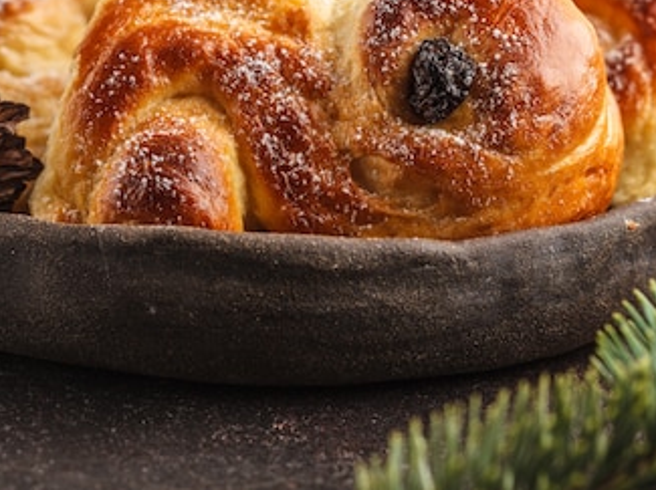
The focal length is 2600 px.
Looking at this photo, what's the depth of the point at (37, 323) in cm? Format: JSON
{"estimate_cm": 41.7}

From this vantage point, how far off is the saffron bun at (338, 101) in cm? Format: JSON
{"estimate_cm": 42.4}

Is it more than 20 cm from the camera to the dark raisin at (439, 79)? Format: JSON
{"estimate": true}

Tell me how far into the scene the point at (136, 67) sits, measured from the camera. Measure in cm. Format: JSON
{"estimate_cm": 42.4}

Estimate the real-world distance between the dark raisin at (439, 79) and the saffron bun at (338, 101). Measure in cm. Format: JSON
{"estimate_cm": 1.8}

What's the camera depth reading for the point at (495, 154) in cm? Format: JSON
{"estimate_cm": 41.9}

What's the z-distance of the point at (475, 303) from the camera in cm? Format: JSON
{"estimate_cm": 41.7}

